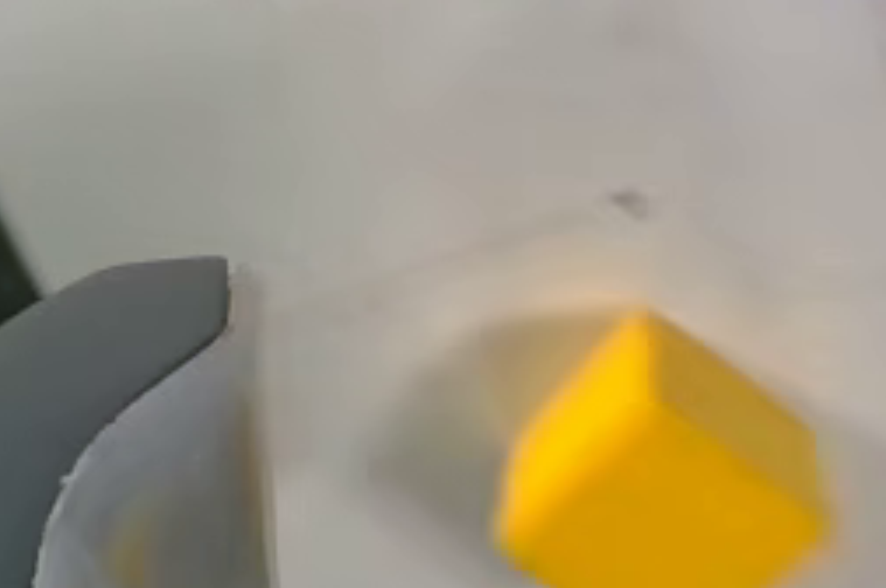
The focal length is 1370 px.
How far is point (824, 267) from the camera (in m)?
0.245
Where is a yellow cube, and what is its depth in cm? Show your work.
Position in the image: (663, 505)
Endpoints: (550, 404), (772, 585)
Span in pixels = √((772 - 550)² + (585 - 404)²) = 286 px
Actual span ≈ 5.3 cm
Distance from the camera = focal length × actual span / span in pixels = 1370 × 5.3 / 286 = 25.4 cm
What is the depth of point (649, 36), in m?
0.235
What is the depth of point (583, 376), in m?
0.265
